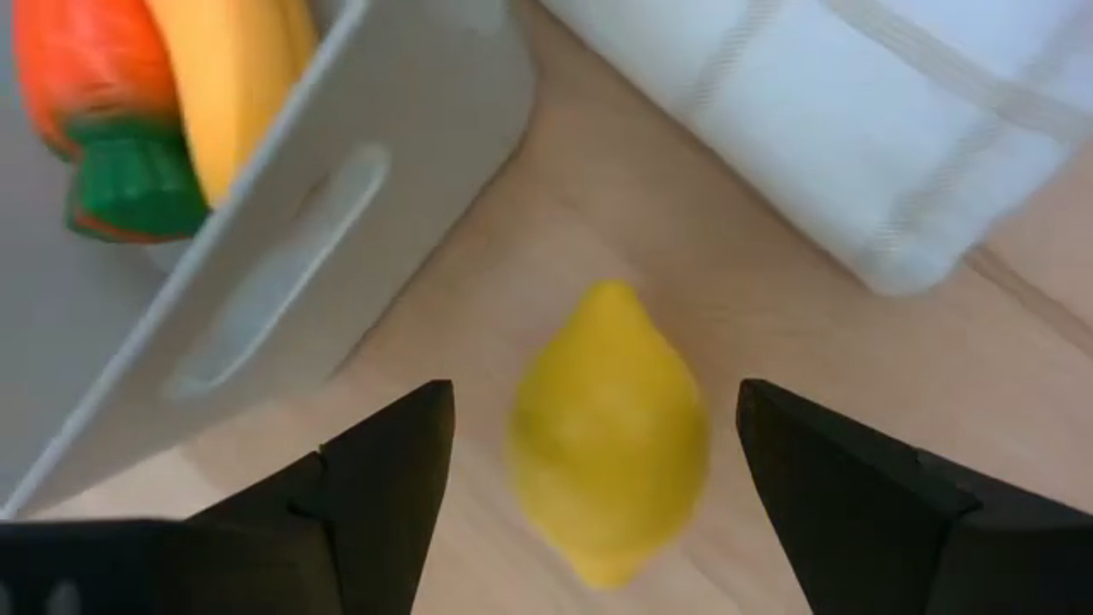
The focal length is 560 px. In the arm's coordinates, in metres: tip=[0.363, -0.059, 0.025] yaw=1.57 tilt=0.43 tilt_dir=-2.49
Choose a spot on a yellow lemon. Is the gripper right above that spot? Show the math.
Yellow lemon: pixel (610, 426)
Going straight down, the gripper lands at: (602, 409)
Offset right in the picture ~ 0.003 m
Offset up in the picture ~ -0.002 m
Picture right, in the arm's axes = (cos(yaw), sin(yaw)) = (cos(1.57), sin(1.57)) = (0.001, 1.000)
Picture up, in the arm's axes = (-sin(yaw), cos(yaw)) = (-1.000, 0.001)
Move = offset right * picture right + offset up * picture up = 0.003 * (0.001, 1.000) + (-0.002) * (-1.000, 0.001) = (0.002, 0.003) m
New position = tip + move = (0.363, -0.059) + (0.002, 0.003) = (0.365, -0.056) m
Length of the move = sqrt(0.002**2 + 0.003**2) = 0.004 m
Lined up (within 0.02 m)? 0.004 < 0.02, so yes
